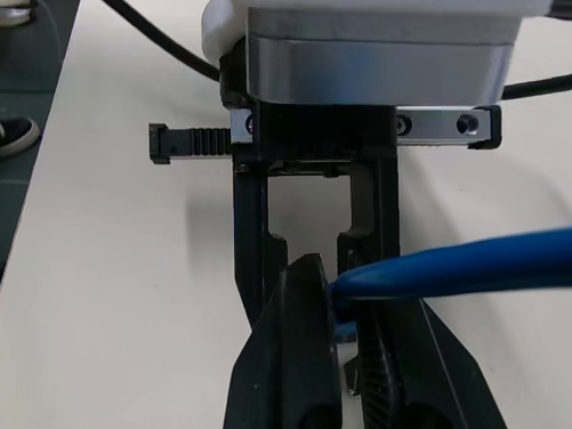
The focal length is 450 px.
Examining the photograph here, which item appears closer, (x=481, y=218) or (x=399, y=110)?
(x=399, y=110)

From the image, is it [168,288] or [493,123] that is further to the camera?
[168,288]

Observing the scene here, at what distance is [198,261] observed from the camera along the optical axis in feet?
0.58

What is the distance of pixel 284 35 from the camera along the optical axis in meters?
0.07

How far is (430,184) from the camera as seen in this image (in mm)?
207

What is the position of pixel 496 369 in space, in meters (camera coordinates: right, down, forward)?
(0.075, 0.055, 0.157)

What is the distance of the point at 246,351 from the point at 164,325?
0.335 feet

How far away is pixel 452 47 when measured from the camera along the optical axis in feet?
0.24

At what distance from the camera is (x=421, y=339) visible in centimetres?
6.8

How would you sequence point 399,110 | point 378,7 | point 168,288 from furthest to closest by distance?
point 168,288, point 399,110, point 378,7

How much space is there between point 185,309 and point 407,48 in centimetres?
12.5

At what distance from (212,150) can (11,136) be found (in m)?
1.00

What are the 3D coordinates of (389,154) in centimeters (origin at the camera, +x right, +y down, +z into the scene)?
(2.8, -1.6, 12.3)

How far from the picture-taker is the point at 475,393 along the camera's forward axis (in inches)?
2.41

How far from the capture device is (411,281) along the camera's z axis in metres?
0.06

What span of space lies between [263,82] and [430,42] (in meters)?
0.03

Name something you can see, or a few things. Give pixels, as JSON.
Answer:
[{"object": "blue cable", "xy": [500, 259]}]

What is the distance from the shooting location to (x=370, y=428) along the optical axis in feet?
0.23
